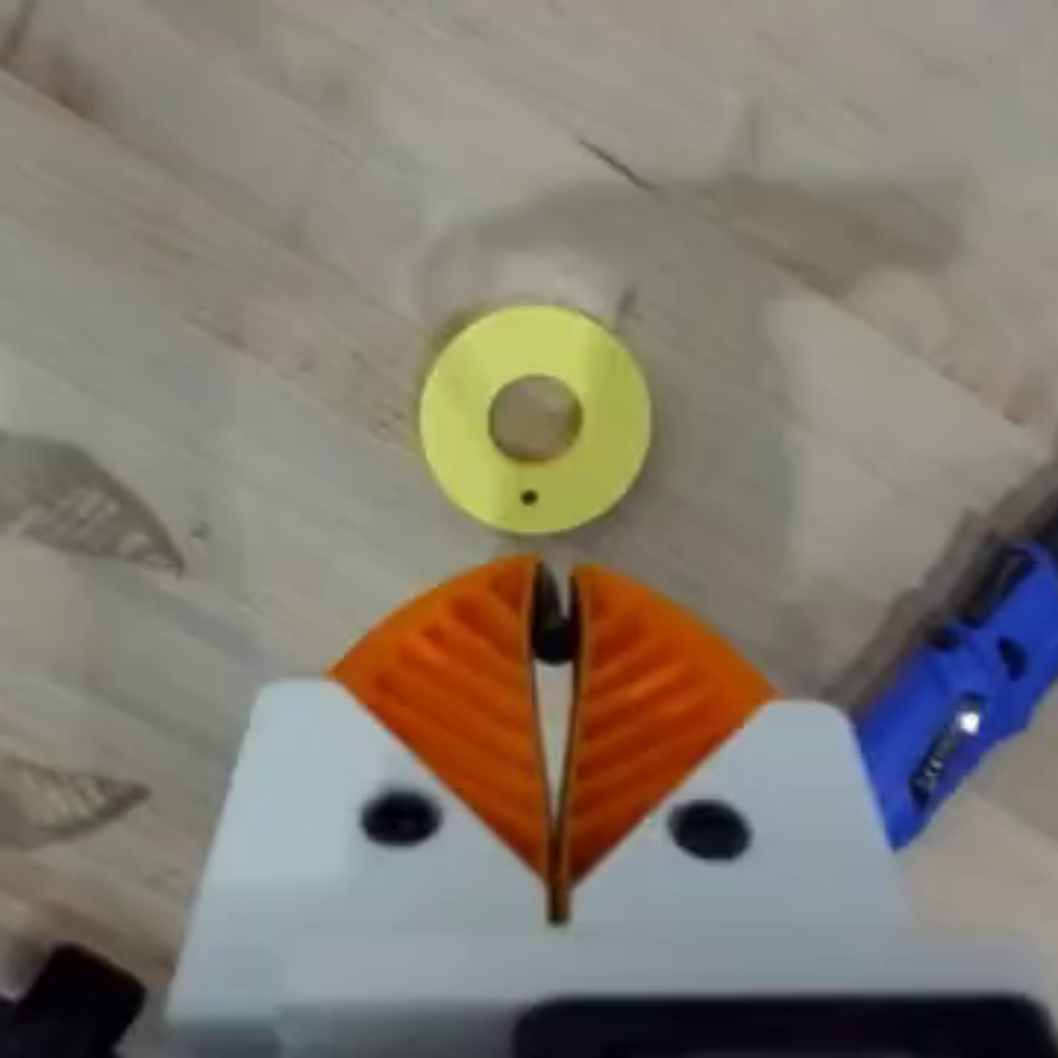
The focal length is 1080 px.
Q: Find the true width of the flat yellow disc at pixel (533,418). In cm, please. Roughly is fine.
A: about 9 cm
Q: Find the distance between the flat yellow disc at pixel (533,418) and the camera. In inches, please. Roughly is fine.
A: about 17 in
